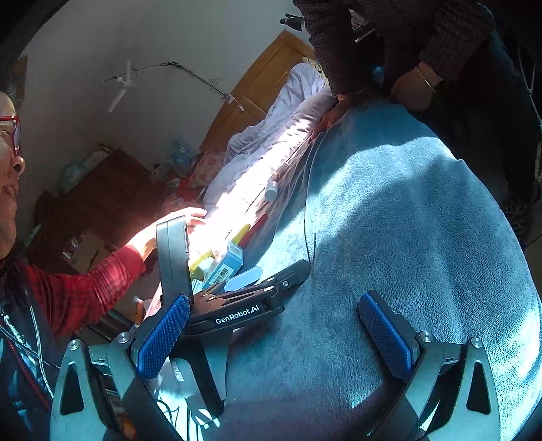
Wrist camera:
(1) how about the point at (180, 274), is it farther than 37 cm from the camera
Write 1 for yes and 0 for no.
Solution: 0
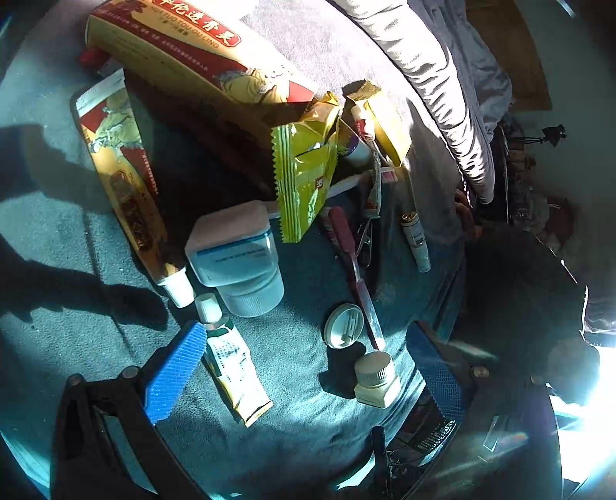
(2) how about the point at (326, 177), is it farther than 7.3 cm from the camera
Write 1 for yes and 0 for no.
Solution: 1
